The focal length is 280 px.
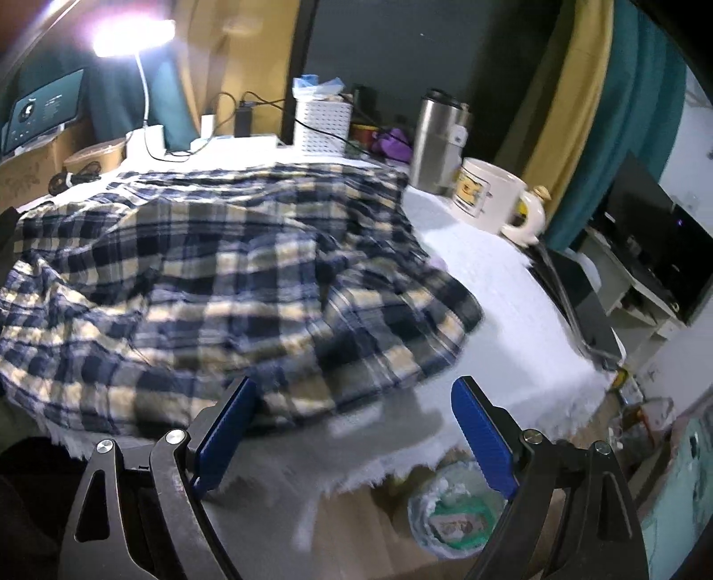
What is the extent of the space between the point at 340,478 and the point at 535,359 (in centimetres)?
17.0

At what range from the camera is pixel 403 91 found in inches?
19.60

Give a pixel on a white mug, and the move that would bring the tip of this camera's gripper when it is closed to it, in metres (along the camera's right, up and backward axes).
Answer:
(490, 196), offset (0.174, 0.176, -0.174)

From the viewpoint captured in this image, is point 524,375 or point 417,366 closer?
point 417,366

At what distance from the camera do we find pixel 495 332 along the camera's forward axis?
0.197m

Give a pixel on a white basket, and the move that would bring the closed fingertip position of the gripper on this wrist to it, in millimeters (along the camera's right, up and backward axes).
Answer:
(322, 120), offset (-58, 372, -289)

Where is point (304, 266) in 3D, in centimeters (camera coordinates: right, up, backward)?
(-3.4, 2.6, -18.2)

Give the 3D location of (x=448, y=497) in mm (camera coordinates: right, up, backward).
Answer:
(212, -433, -481)

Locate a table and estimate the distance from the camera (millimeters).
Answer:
(512, 312), 219 millimeters

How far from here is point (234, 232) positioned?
0.196 metres

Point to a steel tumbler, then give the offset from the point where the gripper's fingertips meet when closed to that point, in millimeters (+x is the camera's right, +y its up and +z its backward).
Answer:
(439, 142), offset (123, 271, -207)

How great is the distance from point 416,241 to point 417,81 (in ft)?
1.705

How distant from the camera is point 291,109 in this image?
462mm

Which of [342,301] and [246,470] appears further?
[342,301]

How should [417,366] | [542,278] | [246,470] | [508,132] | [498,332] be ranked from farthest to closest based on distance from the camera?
[508,132] > [542,278] > [498,332] > [417,366] > [246,470]

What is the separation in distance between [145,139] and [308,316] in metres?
0.580

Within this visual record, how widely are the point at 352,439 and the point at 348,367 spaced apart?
0.128ft

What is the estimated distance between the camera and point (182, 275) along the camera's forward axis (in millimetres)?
172

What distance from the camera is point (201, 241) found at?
186 millimetres

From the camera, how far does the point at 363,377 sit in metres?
0.130

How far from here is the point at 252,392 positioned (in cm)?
10.6
